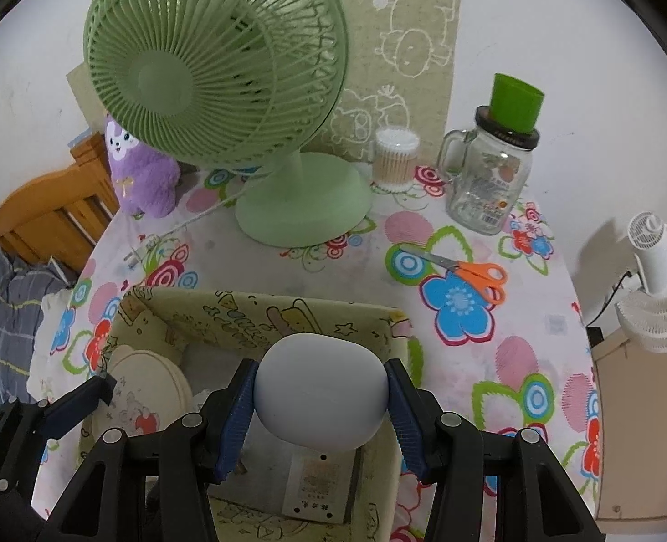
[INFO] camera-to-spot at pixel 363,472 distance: 143mm.
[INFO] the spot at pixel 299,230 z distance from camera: 312mm.
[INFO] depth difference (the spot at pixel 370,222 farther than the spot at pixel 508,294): 66mm.
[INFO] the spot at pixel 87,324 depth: 264mm.
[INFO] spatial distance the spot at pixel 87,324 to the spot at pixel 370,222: 399mm.
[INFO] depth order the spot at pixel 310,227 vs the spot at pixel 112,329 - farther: The spot at pixel 310,227.
